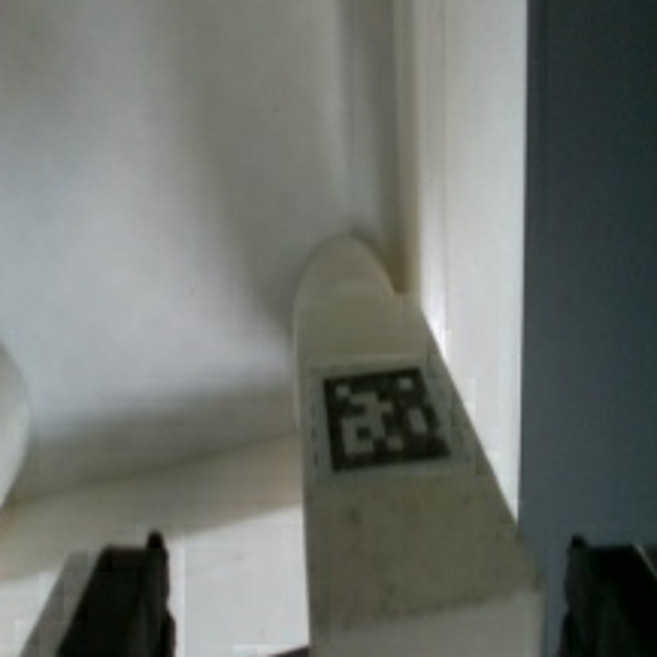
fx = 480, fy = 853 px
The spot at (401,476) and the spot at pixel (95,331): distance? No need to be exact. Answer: about 109 millimeters
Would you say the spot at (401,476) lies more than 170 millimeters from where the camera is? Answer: no
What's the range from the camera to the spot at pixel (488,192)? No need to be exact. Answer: about 122 millimeters
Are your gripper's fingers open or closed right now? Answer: They're open.
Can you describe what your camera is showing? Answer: A pale, block-like piece with a square black-and-white marker stands between my dark gripper fingers, with whitish surfaces behind it and a dark grey area on the right.
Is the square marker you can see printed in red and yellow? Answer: No, it's black and white.
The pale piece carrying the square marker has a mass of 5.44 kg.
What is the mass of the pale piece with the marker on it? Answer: Its mass is 5.44 kg.
